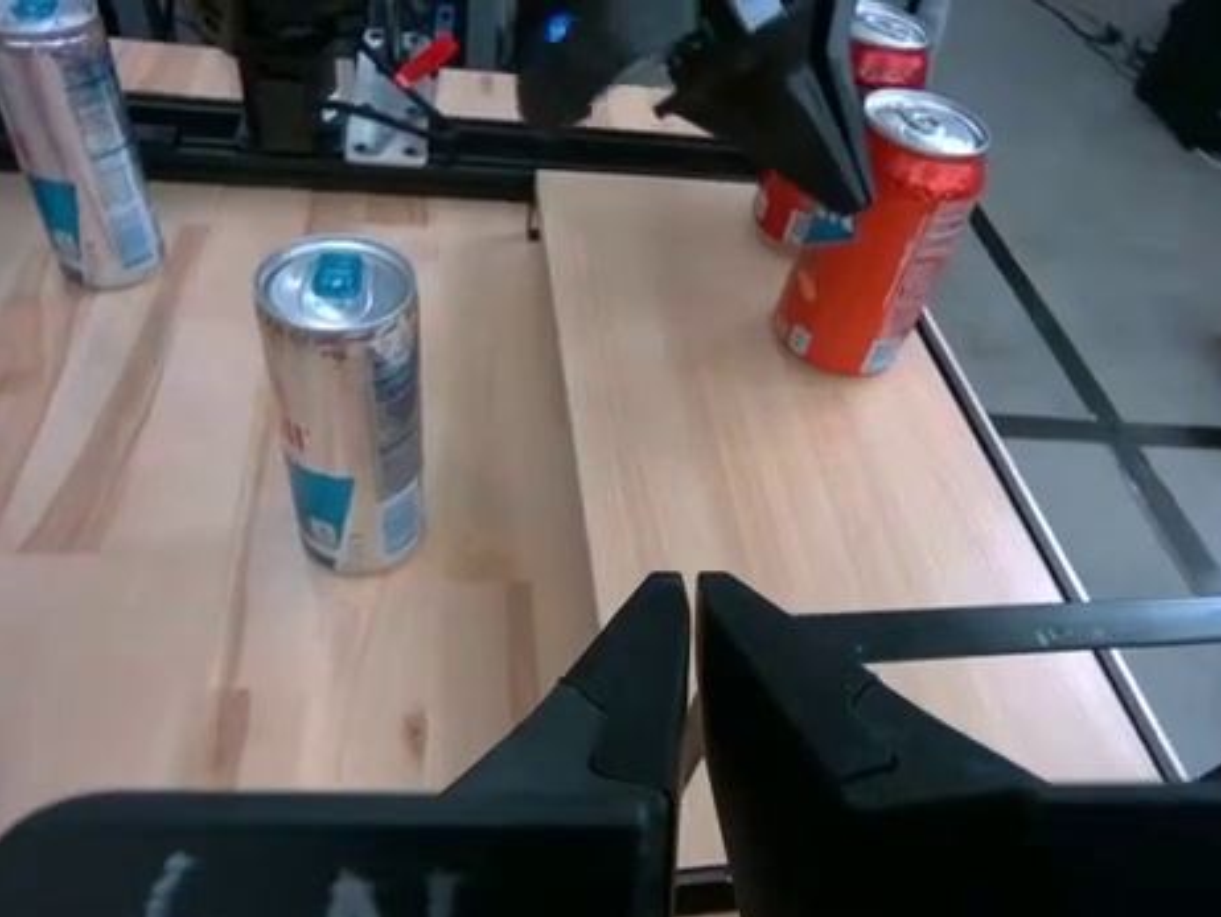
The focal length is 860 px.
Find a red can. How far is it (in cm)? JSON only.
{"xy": [860, 281], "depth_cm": 38.8}
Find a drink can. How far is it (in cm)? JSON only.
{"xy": [339, 281], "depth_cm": 28.3}
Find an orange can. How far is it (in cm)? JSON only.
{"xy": [889, 70], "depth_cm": 41.0}
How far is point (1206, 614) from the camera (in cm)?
17.9
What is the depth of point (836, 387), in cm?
42.2
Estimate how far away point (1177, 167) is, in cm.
280.8
